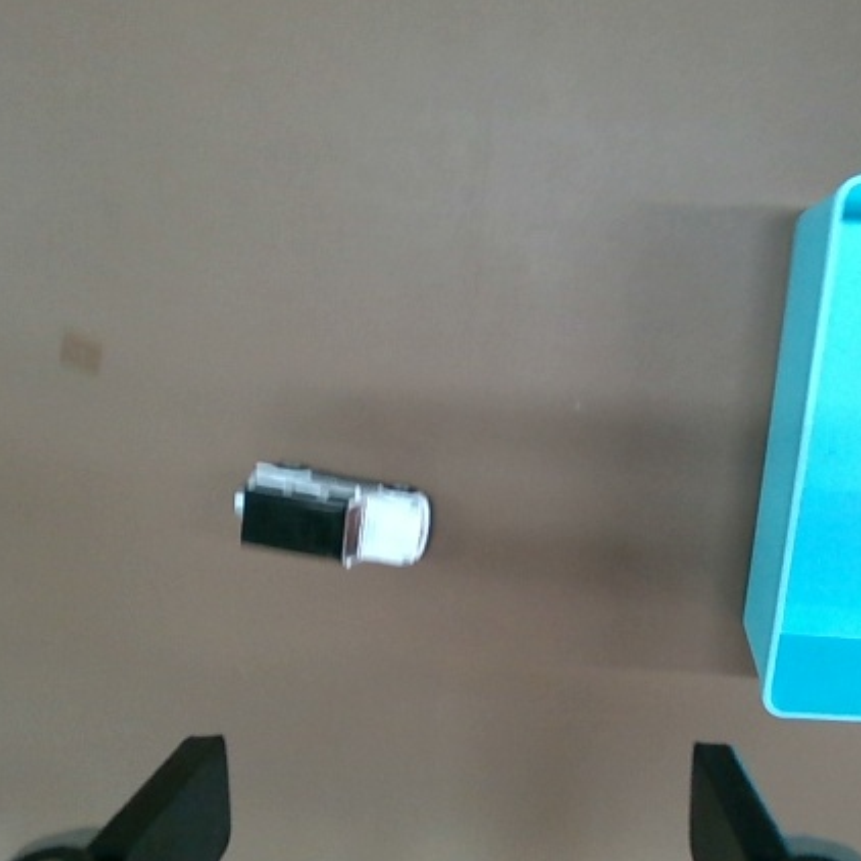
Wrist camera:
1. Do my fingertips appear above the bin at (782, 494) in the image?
No.
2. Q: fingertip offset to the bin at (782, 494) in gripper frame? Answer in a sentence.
I'd say 17.7 centimeters to the right, 0.9 centimeters up and 32.5 centimeters forward.
